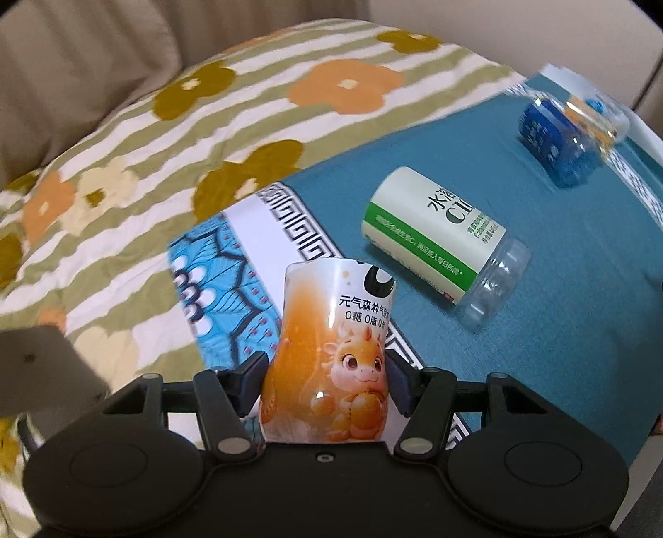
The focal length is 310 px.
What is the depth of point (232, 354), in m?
0.210
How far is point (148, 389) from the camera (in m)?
0.081
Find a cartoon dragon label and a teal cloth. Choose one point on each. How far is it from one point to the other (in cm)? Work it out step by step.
Cartoon dragon label: at (331, 355), depth ≈ 11.8 cm
Teal cloth: at (538, 289), depth ≈ 20.8 cm
Offset across the image ≈ 17.2 cm
Depth offset = 20.8 - 11.8 = 9.0 cm
Total distance = √(offset across the image² + depth offset²) = √(17.2² + 9.0²) = 19.4 cm
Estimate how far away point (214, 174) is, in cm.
56.2
